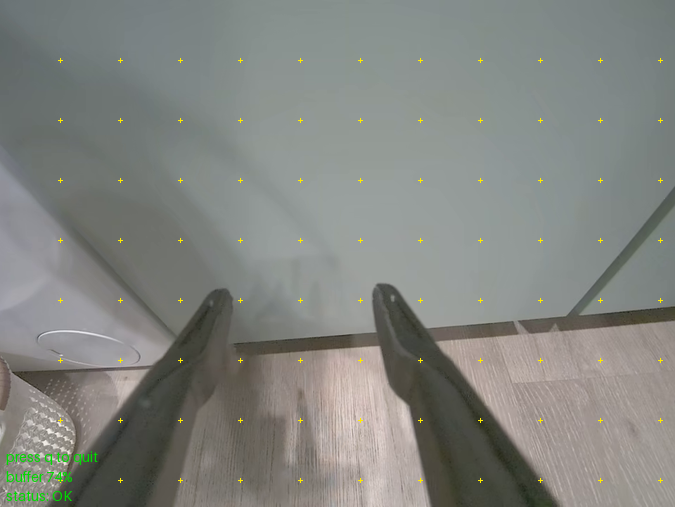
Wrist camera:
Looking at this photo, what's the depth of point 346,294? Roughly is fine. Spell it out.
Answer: Thirty-one centimetres.
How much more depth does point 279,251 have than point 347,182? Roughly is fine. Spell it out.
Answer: Four centimetres.
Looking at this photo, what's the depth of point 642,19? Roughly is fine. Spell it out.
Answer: Sixteen centimetres.
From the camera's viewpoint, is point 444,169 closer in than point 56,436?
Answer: Yes.
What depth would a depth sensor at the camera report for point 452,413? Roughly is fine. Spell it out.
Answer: Seven centimetres.
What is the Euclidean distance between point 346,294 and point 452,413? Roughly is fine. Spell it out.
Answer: Twenty-five centimetres.
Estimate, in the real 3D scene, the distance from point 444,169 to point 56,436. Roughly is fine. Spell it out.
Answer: Forty-eight centimetres.
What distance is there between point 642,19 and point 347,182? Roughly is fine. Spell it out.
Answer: Fifteen centimetres.
